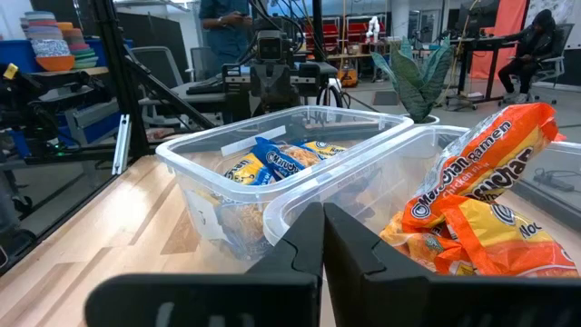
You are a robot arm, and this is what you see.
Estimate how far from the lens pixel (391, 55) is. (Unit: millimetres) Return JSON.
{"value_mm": 590}

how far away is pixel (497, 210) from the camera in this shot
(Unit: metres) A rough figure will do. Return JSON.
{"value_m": 0.20}

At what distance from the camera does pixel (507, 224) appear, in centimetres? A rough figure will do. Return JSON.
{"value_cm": 20}

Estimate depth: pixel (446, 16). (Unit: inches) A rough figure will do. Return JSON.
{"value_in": 187}

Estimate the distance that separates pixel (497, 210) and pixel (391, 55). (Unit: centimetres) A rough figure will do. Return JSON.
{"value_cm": 47}

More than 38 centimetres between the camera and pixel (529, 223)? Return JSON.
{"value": false}

